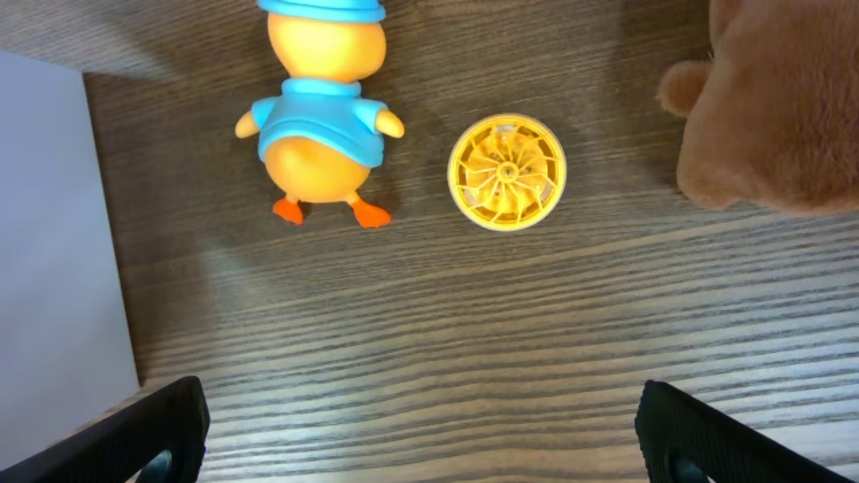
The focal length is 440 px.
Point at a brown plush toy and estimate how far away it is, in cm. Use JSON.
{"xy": [768, 99], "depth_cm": 14.4}
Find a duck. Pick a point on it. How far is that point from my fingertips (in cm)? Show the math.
Where the fingertips would meet: at (424, 399), depth ≈ 9.5 cm
Duck: at (320, 126), depth ≈ 18.1 cm
Ahead = object depth - fingertip depth = 18.1 - 9.5 = 8.6 cm
Right of the fingertips ≈ -4.4 cm
Down from the fingertips ≈ -8.2 cm
Total distance = √(ahead² + right² + down²) = √(8.6² + (-4.4)² + (-8.2)²) = 12.7 cm
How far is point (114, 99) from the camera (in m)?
0.24
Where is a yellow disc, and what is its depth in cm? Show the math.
Pixel: (508, 161)
Edges: (448, 172), (565, 172)
Apparent size = 565 - 448 = 117 px
Physical size ≈ 5.1 cm
Depth = focal length × physical size / apparent size = 440 × 5.1 / 117 = 19.2 cm
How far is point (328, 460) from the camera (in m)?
0.25
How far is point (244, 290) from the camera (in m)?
0.25
